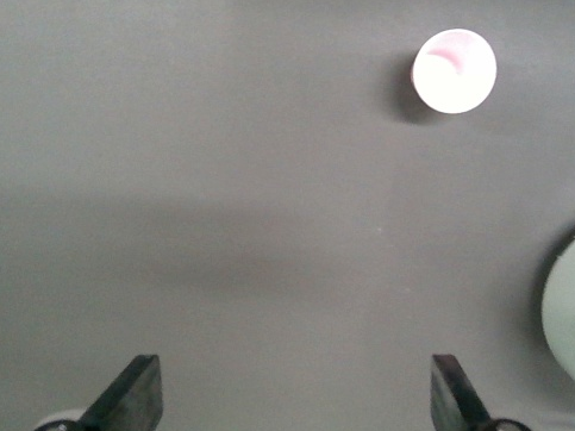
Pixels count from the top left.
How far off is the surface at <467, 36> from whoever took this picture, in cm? 43.2 cm
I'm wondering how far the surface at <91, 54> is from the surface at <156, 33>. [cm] 8.0 cm
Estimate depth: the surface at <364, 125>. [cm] 52.1 cm
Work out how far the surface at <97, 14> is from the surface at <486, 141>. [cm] 46.0 cm
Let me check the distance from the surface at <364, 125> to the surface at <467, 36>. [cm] 14.3 cm
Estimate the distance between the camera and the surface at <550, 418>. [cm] 59.4 cm
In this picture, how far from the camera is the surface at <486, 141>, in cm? 51.3 cm
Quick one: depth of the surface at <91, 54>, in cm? 53.1 cm
